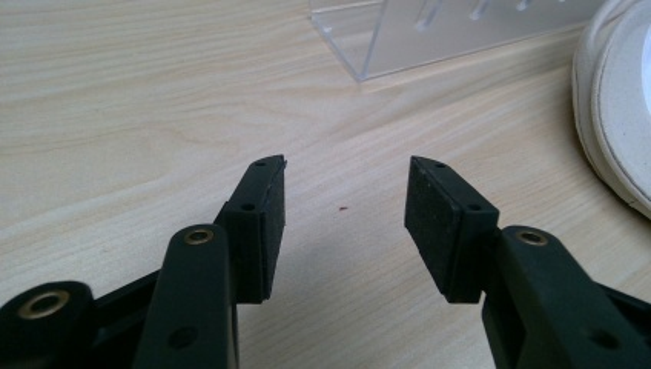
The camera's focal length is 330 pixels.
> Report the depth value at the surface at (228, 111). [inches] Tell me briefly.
Roughly 6.5 inches.
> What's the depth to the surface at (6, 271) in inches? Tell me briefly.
4.5 inches, roughly.
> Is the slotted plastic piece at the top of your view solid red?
No, it's clear.
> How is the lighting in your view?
The lighting is soft and fairly even, with no harsh shadows.
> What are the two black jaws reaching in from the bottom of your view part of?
Gripper
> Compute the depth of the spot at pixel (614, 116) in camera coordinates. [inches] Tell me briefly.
Roughly 6.9 inches from the viewpoint.
